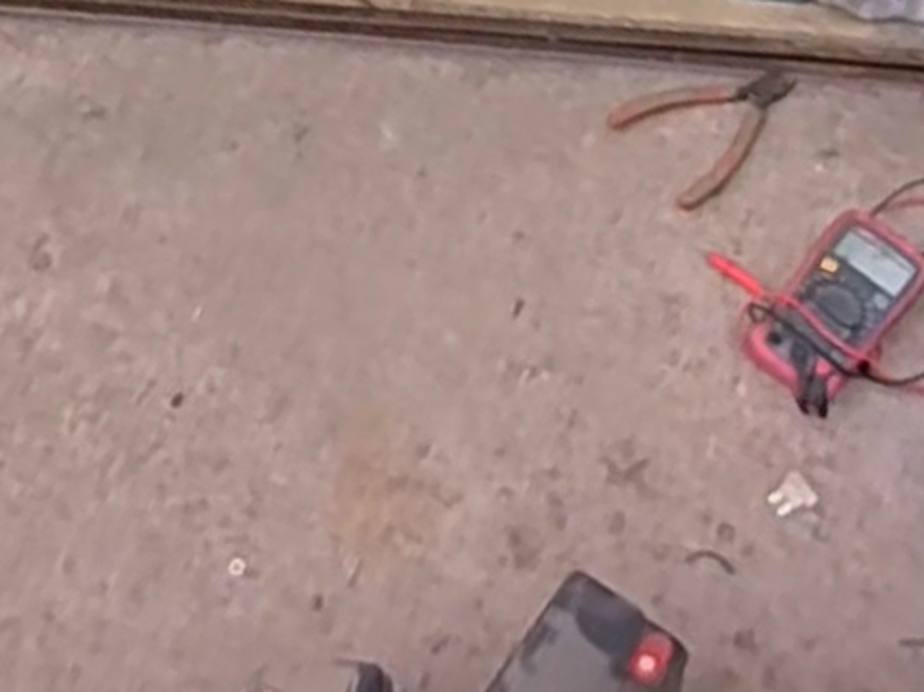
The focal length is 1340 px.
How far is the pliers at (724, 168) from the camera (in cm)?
107.4
